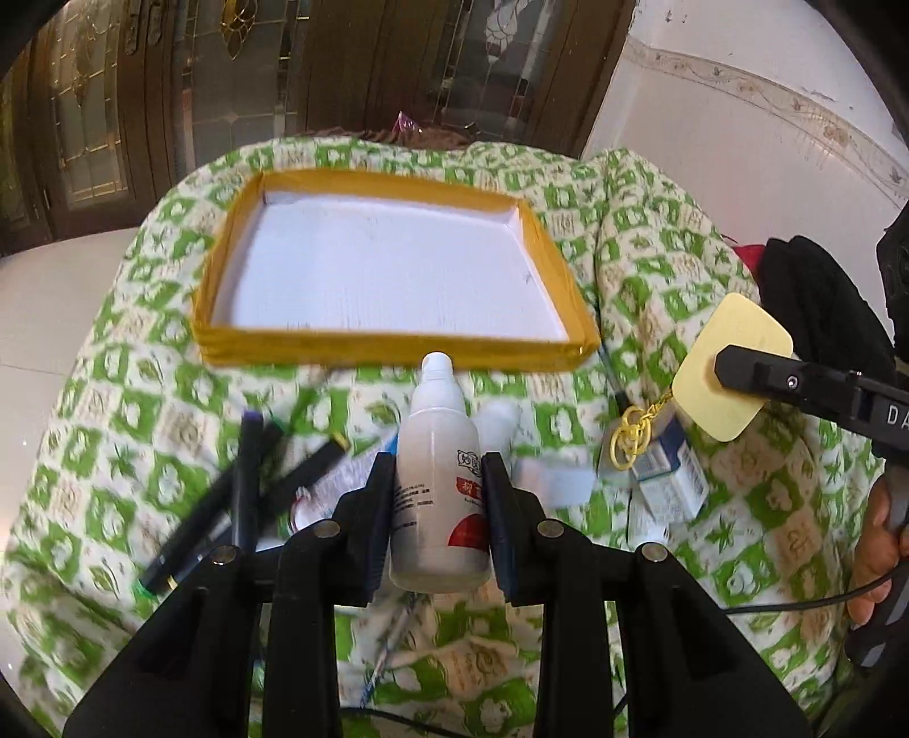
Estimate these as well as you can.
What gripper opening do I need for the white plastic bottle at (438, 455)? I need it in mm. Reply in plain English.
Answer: In reality, the white plastic bottle at (438, 455) is 27 millimeters wide.
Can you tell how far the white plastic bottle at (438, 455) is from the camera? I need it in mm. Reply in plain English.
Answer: The white plastic bottle at (438, 455) appears at a camera distance of 107 millimeters.
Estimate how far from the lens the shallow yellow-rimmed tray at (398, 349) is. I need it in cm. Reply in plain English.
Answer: The camera sees the shallow yellow-rimmed tray at (398, 349) at a depth of 23.3 centimeters.
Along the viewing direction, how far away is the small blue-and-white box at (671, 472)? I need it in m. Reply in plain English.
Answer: The small blue-and-white box at (671, 472) lies at roughly 0.178 meters from the camera.
